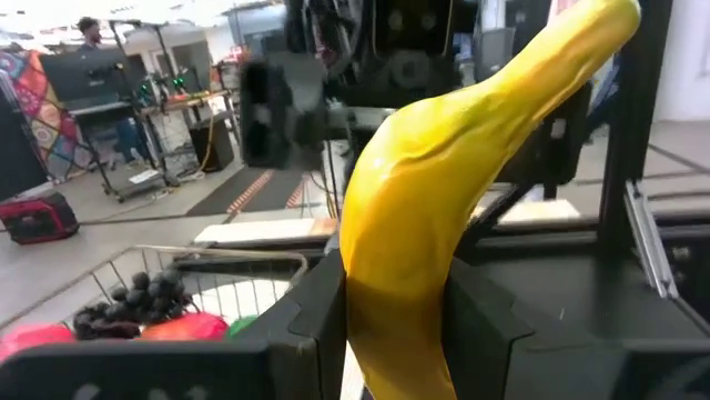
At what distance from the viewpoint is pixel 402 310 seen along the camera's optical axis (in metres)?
0.091

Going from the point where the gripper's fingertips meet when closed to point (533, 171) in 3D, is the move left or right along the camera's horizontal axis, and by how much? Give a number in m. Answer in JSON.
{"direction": "right", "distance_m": 0.079}

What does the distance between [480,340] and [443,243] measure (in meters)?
0.023

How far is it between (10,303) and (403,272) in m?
3.172

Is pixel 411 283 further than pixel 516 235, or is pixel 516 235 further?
pixel 516 235

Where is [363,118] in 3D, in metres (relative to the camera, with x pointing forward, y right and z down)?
(0.196, 0.003, -0.046)

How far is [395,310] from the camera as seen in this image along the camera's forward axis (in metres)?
0.091

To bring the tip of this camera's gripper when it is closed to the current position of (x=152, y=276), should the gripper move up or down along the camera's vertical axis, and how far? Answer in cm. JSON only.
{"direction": "down", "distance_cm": 7.8}

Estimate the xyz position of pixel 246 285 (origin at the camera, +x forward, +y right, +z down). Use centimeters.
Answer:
(56.4, -17.5, 12.8)

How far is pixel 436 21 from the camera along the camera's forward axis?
0.639 ft

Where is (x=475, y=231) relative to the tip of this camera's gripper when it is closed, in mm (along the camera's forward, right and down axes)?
(439, 169, 24)

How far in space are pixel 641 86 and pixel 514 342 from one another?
52.1 cm

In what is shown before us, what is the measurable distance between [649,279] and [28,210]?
403.9 centimetres

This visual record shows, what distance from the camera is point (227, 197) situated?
3.333 meters

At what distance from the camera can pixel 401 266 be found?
0.087m

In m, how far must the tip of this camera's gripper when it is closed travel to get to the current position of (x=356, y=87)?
0.120

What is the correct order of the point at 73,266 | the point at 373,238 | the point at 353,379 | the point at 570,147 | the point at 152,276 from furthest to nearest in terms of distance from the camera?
1. the point at 73,266
2. the point at 152,276
3. the point at 353,379
4. the point at 570,147
5. the point at 373,238

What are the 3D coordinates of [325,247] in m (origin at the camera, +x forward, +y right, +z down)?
(0.639, -0.058, 0.077)

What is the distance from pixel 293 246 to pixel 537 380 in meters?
0.610

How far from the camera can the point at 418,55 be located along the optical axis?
0.652ft

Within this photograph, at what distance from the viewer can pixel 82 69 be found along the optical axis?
3341mm

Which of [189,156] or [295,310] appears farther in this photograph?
[189,156]

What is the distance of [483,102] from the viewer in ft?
0.270

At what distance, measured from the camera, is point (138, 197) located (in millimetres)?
3696

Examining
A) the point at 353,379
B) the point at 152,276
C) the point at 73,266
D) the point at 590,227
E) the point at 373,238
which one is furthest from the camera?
the point at 73,266

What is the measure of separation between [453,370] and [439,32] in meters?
0.174

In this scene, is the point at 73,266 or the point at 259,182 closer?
the point at 73,266
